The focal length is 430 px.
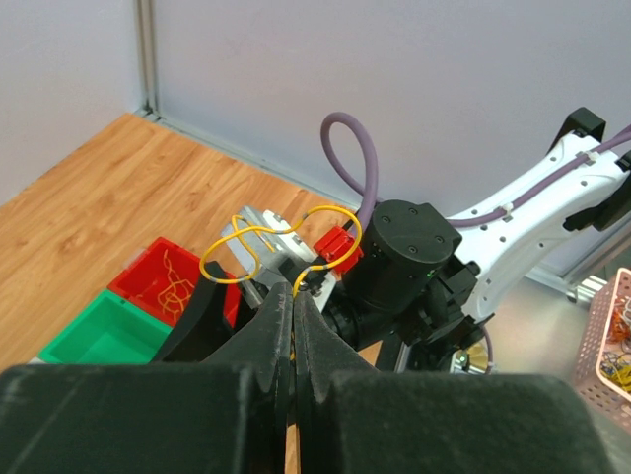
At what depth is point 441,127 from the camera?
32.01 inches

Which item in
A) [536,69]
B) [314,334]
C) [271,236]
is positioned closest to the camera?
[314,334]

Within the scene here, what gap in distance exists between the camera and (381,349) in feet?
2.360

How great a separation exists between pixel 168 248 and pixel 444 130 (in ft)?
1.785

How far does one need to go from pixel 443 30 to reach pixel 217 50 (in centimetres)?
44.2

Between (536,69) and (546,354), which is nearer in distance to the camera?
(536,69)

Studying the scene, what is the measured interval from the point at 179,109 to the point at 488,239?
0.840 meters

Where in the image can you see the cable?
(254,229)

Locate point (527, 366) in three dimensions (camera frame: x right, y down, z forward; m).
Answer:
(0.372, 0.228, 0.760)

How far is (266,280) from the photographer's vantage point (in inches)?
9.02

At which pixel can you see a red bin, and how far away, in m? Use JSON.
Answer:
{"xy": [166, 277], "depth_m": 0.679}

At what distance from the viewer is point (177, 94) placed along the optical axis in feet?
3.201

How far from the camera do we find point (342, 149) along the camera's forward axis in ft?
3.025

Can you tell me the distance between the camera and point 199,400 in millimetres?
32

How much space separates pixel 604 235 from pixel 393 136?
435 millimetres

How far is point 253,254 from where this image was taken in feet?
0.749

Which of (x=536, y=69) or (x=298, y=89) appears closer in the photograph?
(x=536, y=69)

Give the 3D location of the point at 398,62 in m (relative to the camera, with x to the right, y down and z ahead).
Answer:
(0.146, -0.307, 0.760)

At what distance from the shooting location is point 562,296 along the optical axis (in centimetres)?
88.9
